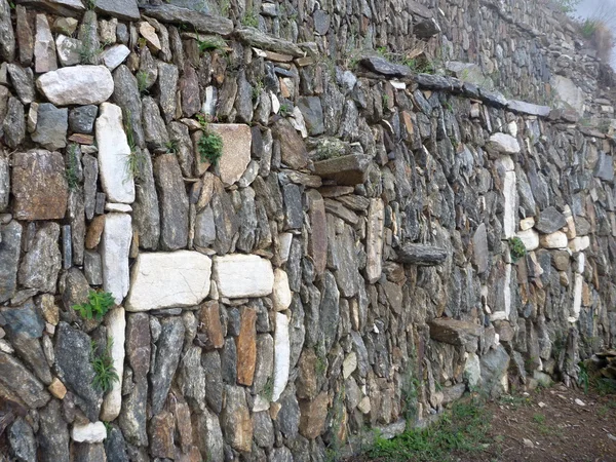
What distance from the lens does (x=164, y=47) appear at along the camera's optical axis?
316cm

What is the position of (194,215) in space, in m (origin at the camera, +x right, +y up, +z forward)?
(-0.62, 0.09, 3.21)

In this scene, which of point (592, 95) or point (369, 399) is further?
point (592, 95)

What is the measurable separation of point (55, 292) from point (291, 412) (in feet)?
5.52

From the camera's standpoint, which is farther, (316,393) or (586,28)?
(586,28)

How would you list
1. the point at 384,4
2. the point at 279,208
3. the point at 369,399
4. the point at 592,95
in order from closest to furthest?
the point at 279,208, the point at 369,399, the point at 384,4, the point at 592,95

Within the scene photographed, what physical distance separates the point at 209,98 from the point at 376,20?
3.33 meters

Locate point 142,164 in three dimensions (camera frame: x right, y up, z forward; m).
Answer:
(-0.84, 0.34, 2.97)

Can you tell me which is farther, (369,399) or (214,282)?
(369,399)

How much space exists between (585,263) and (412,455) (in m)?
4.06

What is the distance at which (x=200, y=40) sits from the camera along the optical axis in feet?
10.9

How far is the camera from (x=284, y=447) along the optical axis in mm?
3604

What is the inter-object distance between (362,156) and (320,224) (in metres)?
0.54

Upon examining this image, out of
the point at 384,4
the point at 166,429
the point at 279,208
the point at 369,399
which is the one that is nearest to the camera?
the point at 166,429

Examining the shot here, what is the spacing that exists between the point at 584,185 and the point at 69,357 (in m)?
6.40

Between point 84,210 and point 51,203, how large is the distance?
163mm

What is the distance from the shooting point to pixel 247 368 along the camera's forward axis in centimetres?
341

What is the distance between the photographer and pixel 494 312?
5824 millimetres

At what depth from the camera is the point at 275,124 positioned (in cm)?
373

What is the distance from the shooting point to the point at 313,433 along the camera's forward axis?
3.80 m

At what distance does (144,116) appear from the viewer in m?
3.02

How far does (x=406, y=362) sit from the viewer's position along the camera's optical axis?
15.4ft

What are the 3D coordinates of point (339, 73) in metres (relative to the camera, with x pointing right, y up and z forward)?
(0.23, 1.17, 4.35)
